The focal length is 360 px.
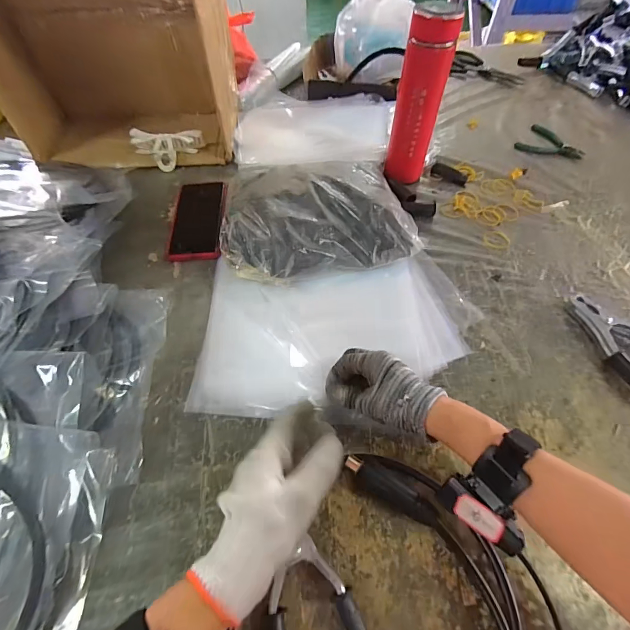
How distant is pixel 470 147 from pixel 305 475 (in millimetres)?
678

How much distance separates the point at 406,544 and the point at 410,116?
0.543 m

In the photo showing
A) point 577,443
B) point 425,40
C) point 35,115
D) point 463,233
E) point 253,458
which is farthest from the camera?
point 35,115

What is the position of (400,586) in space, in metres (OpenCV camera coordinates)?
(0.073, 0.232, 0.307)

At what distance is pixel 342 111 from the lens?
0.679 meters

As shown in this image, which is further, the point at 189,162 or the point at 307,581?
the point at 189,162

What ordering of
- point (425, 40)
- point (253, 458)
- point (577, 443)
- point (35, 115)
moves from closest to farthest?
point (253, 458), point (577, 443), point (425, 40), point (35, 115)

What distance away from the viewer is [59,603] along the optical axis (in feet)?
0.969

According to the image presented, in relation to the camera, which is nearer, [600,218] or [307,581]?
[307,581]

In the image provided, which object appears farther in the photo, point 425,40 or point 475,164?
point 475,164

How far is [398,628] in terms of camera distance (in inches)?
11.48

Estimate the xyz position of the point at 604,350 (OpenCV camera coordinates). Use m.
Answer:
(0.340, 0.041, 0.422)

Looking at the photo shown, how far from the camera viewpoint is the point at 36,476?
32.0 cm

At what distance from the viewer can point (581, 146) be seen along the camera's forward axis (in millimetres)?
689

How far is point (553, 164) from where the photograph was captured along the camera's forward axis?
0.660 metres

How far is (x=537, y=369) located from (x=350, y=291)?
0.240 metres

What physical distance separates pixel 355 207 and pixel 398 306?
0.145 m

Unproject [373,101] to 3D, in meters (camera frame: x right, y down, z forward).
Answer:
(0.113, -0.411, 0.690)

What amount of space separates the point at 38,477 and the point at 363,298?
38.2cm

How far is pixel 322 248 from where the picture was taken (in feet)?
1.560

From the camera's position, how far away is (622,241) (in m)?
0.544

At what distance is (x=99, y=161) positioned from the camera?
65.0 cm

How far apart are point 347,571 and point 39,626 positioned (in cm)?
24.8
